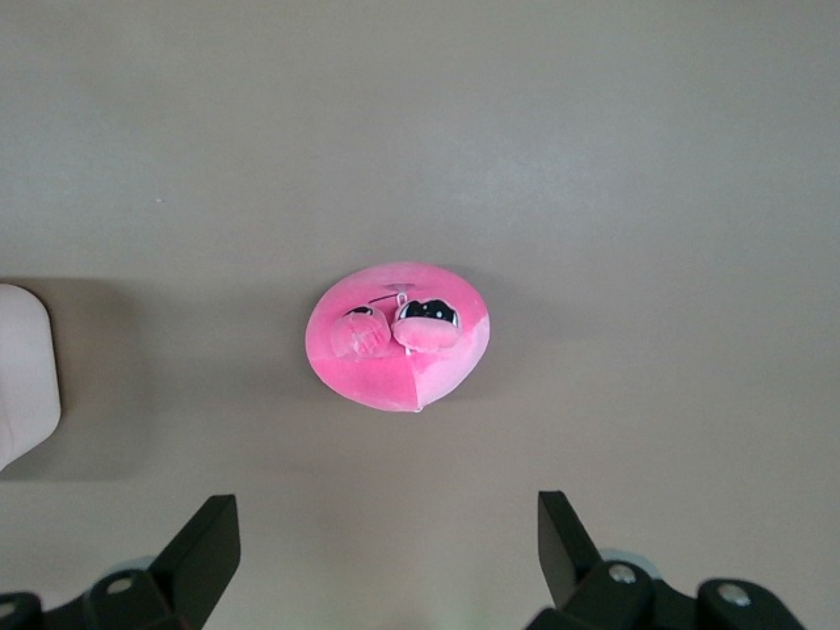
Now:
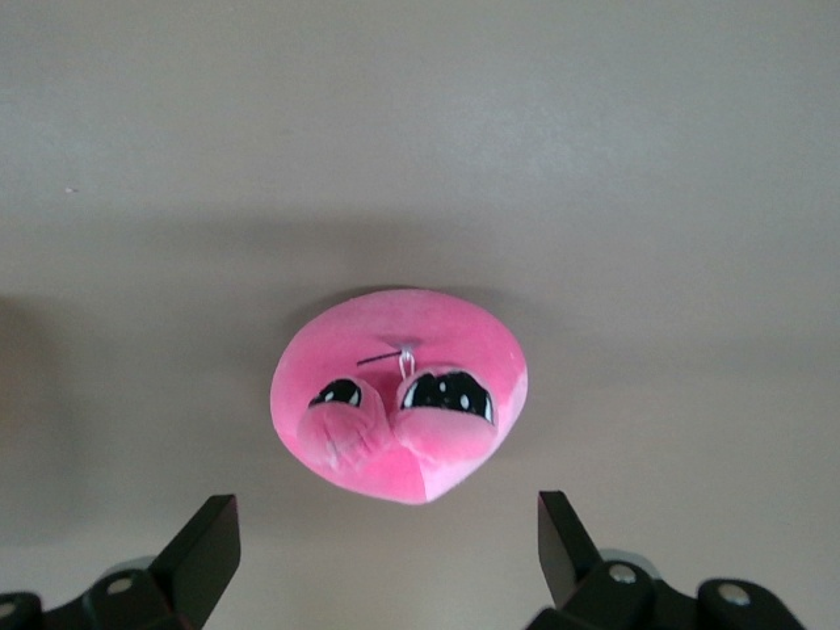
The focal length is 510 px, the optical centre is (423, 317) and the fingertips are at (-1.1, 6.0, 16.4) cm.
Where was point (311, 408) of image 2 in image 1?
[340, 320]
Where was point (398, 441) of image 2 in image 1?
[396, 341]
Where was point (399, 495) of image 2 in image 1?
[398, 398]
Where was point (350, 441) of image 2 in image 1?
[366, 332]
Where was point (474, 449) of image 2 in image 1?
[445, 340]
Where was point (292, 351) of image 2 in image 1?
[321, 303]
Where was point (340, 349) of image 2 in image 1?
[356, 295]
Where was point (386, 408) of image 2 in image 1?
[388, 322]
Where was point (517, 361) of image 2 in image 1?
[480, 307]
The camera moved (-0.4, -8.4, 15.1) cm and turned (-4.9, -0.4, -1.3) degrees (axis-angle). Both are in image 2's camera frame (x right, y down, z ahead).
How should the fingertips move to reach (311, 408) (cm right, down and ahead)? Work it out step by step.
Match in image 1: (340, 320)
Lens distortion: small
Without the rotation = (340, 320) rotated by (4.9, 0.4, 1.3) degrees = (344, 274)
Parallax in y = 274 - 408 = -134 px
Pixels from centre = 274 - 317 = -43 px
Depth = (focal length · move down - pixels from centre · move ahead) / parallax = (510 · (-8.4) - (-43) · 15.1) / (-134) = (-4284 - (-649.3)) / (-134) = -3634.7 / (-134) = 27.1 cm
Right of the camera = (x - centre x) · depth / focal length = (311 - 423) · 27.1 / 510 = -6.0 cm
Down from the camera = (y - centre y) · depth / focal length = (408 - 317) · 27.1 / 510 = 4.8 cm
Offset = (right, down, depth) - fingertips = (-6.0, 4.8, 27.1) - (-1.1, 6.0, 16.4) = (-4.9, -1.2, 10.7) cm
Between the fingers? no
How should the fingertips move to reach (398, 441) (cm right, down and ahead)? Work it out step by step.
Match in image 1: (396, 341)
Lens distortion: small
Without the rotation = (396, 341) rotated by (4.9, 0.4, 1.3) degrees = (400, 297)
Parallax in y = 297 - 441 = -144 px
Pixels from centre = 297 - 317 = -20 px
Depth = (focal length · move down - pixels from centre · move ahead) / parallax = (510 · (-8.4) - (-20) · 15.1) / (-144) = (-4284 - (-302)) / (-144) = -3982 / (-144) = 27.7 cm
Right of the camera = (x - centre x) · depth / focal length = (398 - 423) · 27.7 / 510 = -1.4 cm
Down from the camera = (y - centre y) · depth / focal length = (441 - 317) · 27.7 / 510 = 6.7 cm
Offset = (right, down, depth) - fingertips = (-1.4, 6.7, 27.7) - (-1.1, 6.0, 16.4) = (-0.3, 0.7, 11.3) cm
Between the fingers? no
